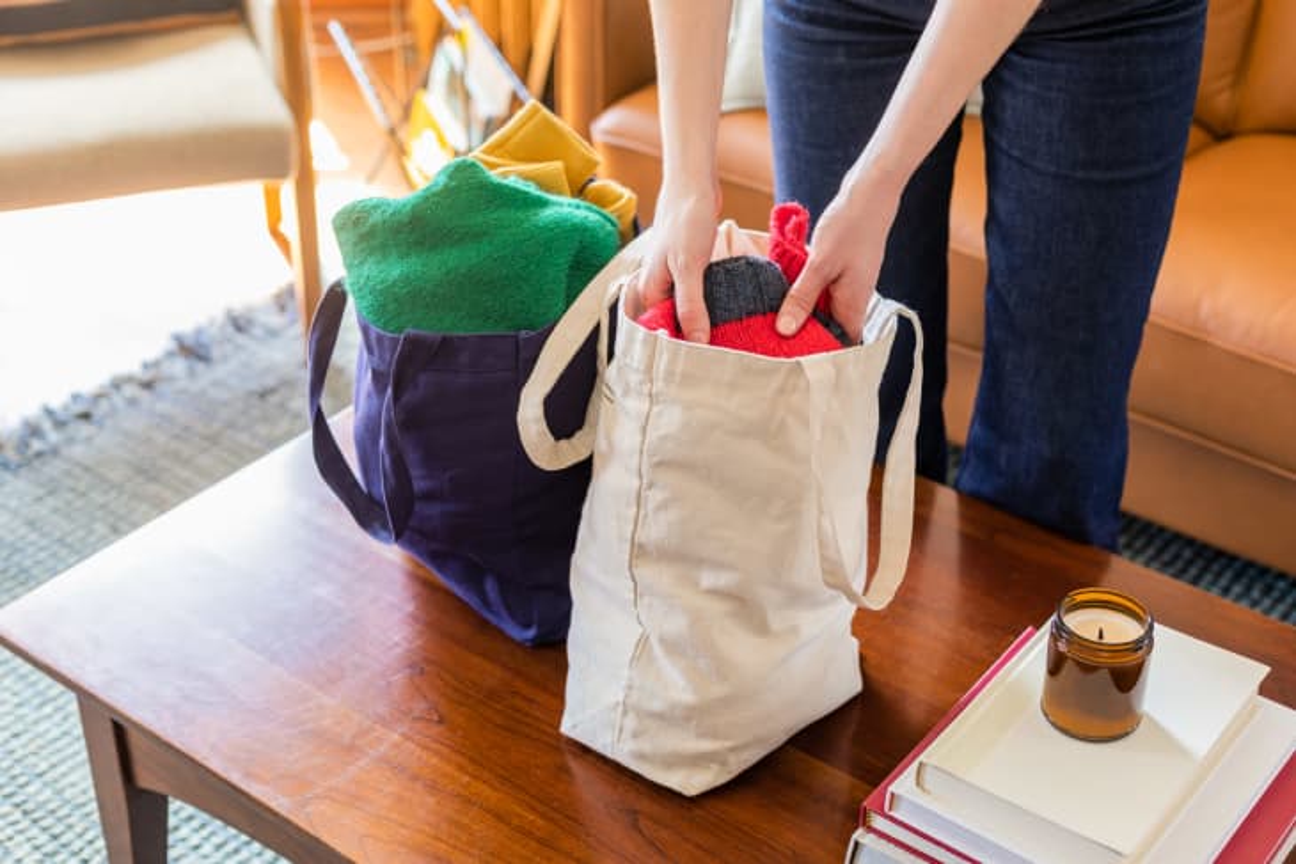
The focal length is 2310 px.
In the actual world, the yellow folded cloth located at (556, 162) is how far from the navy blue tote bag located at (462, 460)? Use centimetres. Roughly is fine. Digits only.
28

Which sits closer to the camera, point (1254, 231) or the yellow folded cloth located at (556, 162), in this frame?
yellow folded cloth located at (556, 162)

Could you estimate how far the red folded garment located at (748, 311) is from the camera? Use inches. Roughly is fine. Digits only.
69

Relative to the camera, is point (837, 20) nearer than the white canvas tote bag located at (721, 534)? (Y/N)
N

